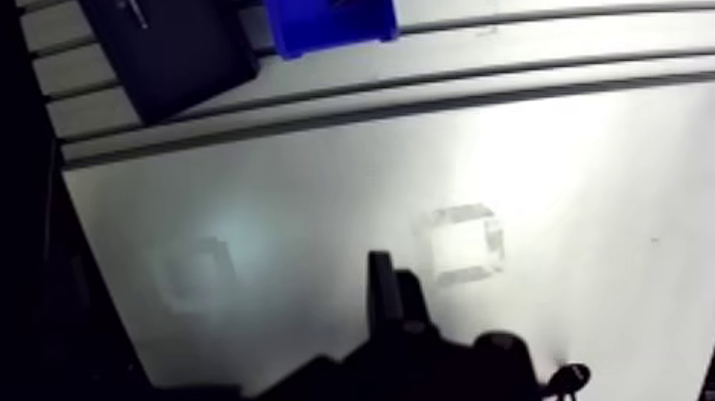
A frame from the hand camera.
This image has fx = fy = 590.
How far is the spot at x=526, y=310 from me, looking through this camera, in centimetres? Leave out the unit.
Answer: 66.7
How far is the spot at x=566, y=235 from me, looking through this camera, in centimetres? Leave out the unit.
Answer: 62.1
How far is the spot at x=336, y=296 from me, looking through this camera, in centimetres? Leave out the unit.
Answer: 65.2
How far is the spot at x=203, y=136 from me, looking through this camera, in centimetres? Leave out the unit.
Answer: 57.5
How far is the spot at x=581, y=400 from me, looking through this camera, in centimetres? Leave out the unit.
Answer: 74.8
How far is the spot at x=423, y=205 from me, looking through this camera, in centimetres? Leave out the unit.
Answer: 60.1
